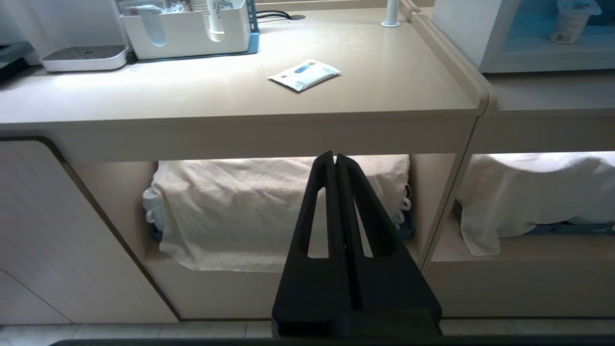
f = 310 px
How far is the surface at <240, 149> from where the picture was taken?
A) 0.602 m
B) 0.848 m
A) 0.602 m

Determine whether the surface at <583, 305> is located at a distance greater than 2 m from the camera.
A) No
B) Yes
A) No

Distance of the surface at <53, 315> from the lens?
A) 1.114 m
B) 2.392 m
A) 1.114 m

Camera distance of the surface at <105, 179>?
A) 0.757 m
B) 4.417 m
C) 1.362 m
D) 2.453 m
A) 0.757 m

